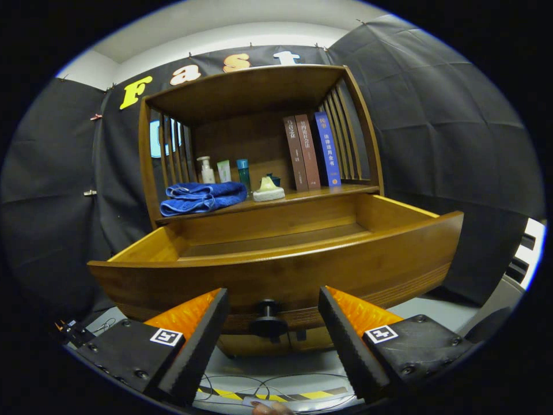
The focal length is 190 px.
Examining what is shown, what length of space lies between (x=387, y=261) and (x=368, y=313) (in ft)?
0.285

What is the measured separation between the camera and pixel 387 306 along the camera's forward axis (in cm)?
15.3

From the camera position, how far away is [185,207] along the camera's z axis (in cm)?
38.9

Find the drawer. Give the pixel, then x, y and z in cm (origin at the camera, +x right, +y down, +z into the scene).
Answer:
(275,259), at (-0.1, 4.9, 15.0)

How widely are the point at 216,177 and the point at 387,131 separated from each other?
2.967ft

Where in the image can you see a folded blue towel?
[201,196]

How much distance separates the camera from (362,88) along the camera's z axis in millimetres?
871

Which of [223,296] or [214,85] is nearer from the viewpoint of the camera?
[223,296]

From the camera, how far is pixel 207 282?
15.2 centimetres

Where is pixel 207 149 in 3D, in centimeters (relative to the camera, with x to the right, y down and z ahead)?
(-28.1, -27.3, 69.9)

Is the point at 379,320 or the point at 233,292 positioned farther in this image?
the point at 233,292

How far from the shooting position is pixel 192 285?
15.3 centimetres

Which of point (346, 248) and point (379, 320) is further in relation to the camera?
point (346, 248)

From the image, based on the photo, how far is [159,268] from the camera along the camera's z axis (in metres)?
0.150

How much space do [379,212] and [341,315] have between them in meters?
0.339

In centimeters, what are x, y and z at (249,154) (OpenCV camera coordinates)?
(-10.6, -23.7, 70.6)

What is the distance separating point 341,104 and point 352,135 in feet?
0.418

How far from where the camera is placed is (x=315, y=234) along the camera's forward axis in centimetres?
46.6

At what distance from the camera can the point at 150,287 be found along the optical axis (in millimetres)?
154

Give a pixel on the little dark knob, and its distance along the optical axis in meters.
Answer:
[268, 323], 0.126 meters
